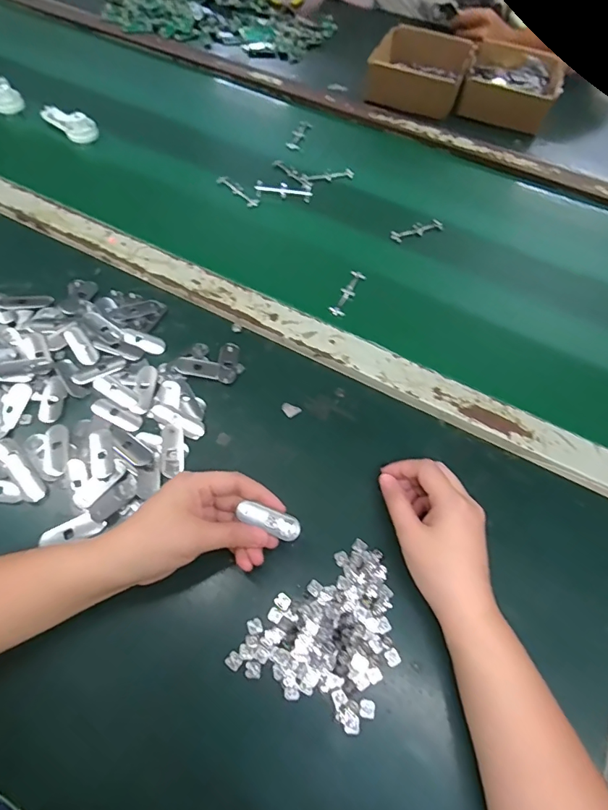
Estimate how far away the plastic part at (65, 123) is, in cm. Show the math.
Edges: (45, 106), (97, 140)
Actual size: about 9.0 cm
Size in the image = sqrt((97 - 45)^2 + (140 - 106)^2) = 62 px
Focal length: about 450 px
Depth = focal length * actual size / size in the image = 450 * 9.0 / 62 = 65.3 cm
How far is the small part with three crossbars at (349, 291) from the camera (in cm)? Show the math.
Edges: (361, 272), (333, 316)
Actual size: about 6.0 cm
Size in the image = sqrt((361 - 333)^2 + (316 - 272)^2) = 52 px
Depth = focal length * actual size / size in the image = 450 * 6.0 / 52 = 51.9 cm
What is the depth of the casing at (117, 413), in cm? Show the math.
Edges: (93, 403), (140, 427)
Actual size: about 5.0 cm
Size in the image = sqrt((140 - 93)^2 + (427 - 403)^2) = 53 px
Depth = focal length * actual size / size in the image = 450 * 5.0 / 53 = 42.5 cm
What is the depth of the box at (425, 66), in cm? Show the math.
Edges: (368, 57), (462, 82)
Actual size: about 15.9 cm
Size in the image = sqrt((462 - 368)^2 + (82 - 57)^2) = 97 px
Depth = focal length * actual size / size in the image = 450 * 15.9 / 97 = 73.8 cm
